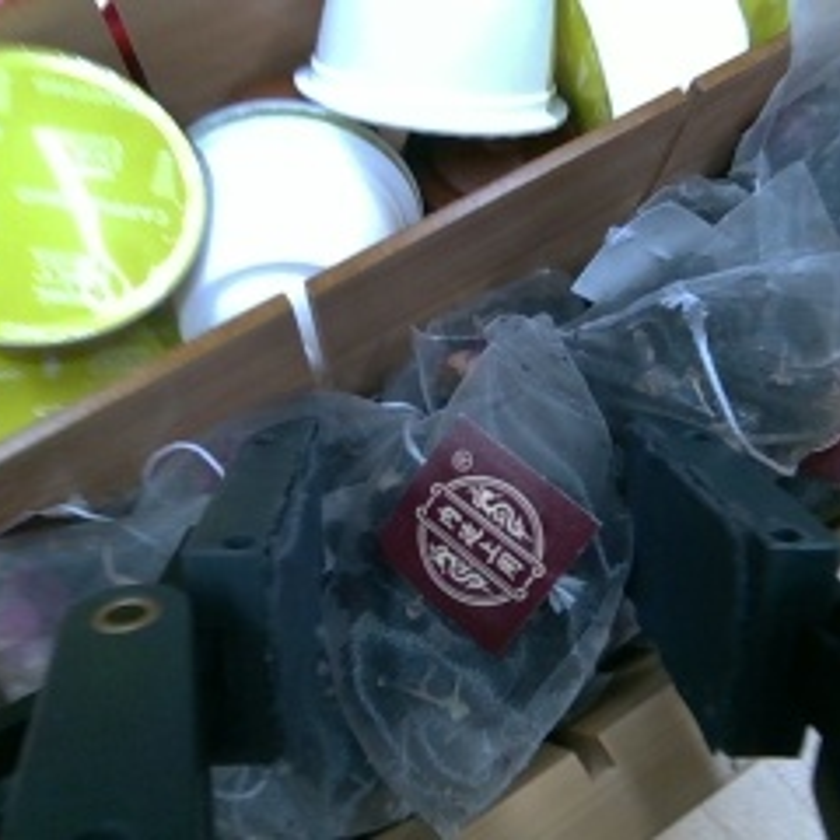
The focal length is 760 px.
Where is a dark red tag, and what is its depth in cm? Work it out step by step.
Position in the image: (484, 533)
Opposite edges: (430, 599), (530, 473)
Apparent span = √((530 - 430)² + (599 - 473)²) = 161 px
Physical span ≈ 2.0 cm
Distance from the camera = focal length × physical span / apparent span = 760 × 2.0 / 161 = 9.4 cm
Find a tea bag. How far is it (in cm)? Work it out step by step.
Position in the image: (453, 708)
Opposite edges: (368, 459), (593, 670)
Apparent span = √((593 - 368)² + (670 - 459)²) = 308 px
Physical span ≈ 3.7 cm
Distance from the camera = focal length × physical span / apparent span = 760 × 3.7 / 308 = 9.1 cm
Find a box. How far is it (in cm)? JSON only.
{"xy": [624, 771], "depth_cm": 8.6}
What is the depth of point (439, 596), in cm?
9.7
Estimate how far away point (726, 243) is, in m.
0.109
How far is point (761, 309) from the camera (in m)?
0.105
